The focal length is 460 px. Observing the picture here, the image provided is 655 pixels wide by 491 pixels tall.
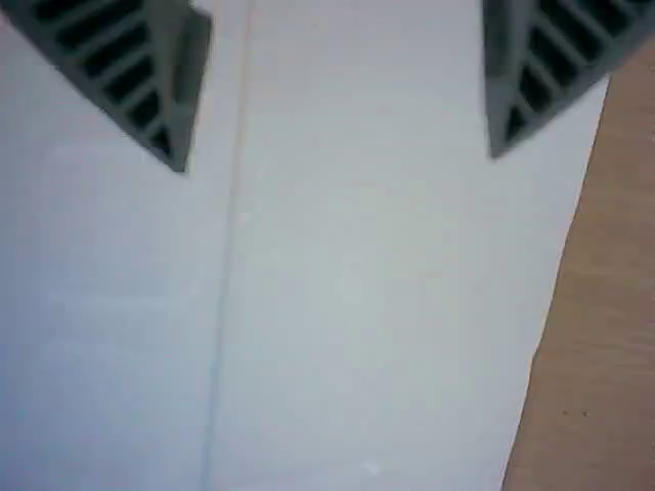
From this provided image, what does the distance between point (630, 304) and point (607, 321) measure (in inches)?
0.77

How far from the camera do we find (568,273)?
31.3cm

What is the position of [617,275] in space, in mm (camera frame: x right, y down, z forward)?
(193, 20, 309)

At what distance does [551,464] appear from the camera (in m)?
0.280

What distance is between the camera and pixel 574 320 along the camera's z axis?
12.10 inches

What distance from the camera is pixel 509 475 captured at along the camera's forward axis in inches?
10.98

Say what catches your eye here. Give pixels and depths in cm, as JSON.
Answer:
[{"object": "wooden table", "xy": [604, 339], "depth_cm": 30.2}]

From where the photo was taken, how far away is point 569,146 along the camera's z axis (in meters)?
0.303

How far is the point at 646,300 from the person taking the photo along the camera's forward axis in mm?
304

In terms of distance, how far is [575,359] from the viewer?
0.300 metres

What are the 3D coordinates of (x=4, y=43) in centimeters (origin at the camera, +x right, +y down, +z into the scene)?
(-19.6, -12.3, 28.0)

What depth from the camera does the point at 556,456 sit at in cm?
28.1
